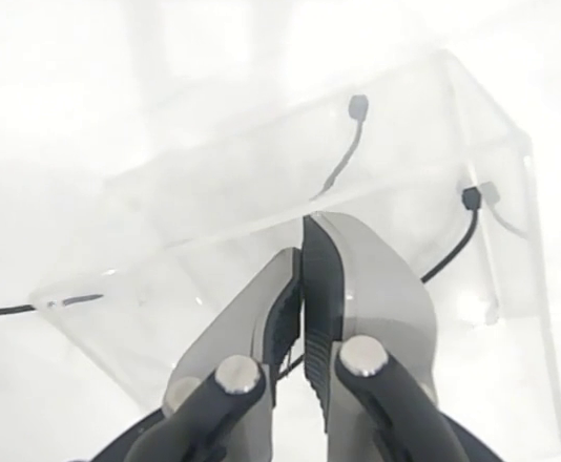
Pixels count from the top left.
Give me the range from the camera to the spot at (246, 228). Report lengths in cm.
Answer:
Estimated at 13.3 centimetres.
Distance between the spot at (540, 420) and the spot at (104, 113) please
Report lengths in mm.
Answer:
That's roughly 190 millimetres.
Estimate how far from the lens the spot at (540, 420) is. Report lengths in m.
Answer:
It's about 0.179 metres away.
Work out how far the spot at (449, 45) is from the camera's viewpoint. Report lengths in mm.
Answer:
Roughly 101 millimetres from the viewpoint.
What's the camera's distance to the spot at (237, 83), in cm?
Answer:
Roughly 11.0 centimetres from the viewpoint.
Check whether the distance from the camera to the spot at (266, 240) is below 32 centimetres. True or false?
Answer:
True
